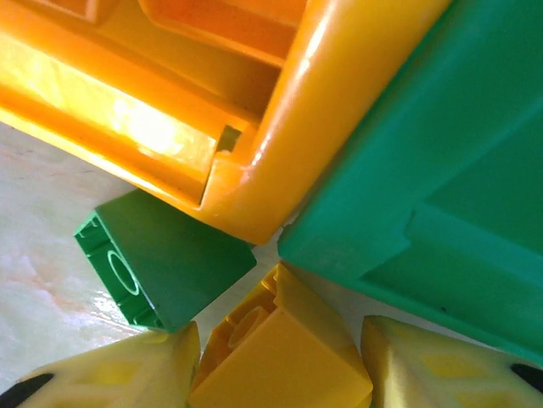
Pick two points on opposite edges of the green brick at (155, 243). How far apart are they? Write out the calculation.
Real span ≈ 3.3 cm
Endpoints: (118, 197), (206, 305)
Span in pixels = √((206 − 118)² + (305 − 197)²) = 139 px
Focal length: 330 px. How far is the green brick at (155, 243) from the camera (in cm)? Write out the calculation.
Depth = focal length × real span / span in pixels = 330 × 3.3 / 139 = 7.8 cm
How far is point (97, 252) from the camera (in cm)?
9.0
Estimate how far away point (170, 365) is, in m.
0.072
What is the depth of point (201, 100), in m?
0.052
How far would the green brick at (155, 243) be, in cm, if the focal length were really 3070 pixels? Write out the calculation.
Depth = focal length × real span / span in pixels = 3070 × 3.3 / 139 = 72.9 cm
